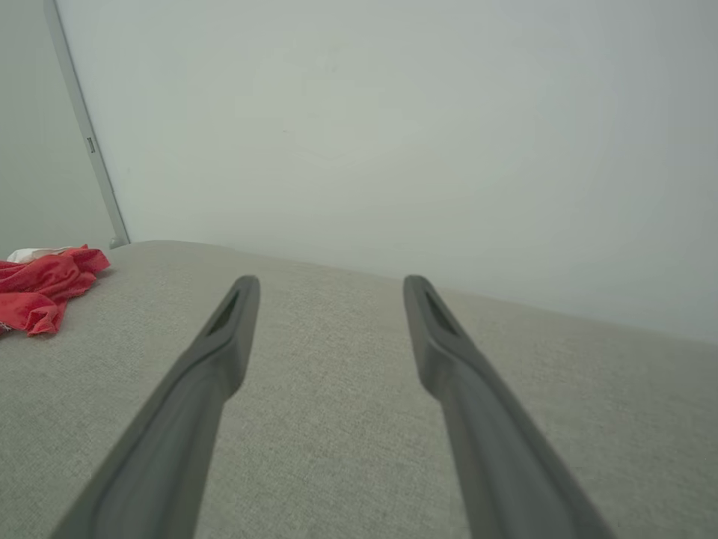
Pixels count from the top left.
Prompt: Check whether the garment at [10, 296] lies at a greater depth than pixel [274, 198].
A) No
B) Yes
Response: A

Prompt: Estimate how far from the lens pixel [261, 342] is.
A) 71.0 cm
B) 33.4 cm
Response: B

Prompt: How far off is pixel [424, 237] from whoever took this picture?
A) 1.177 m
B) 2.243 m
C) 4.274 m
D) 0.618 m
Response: D

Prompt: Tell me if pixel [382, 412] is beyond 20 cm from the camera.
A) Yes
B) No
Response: A

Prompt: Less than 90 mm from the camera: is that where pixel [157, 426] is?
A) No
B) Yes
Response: B

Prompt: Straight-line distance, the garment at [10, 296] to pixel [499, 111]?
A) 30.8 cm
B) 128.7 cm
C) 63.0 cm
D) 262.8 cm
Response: C

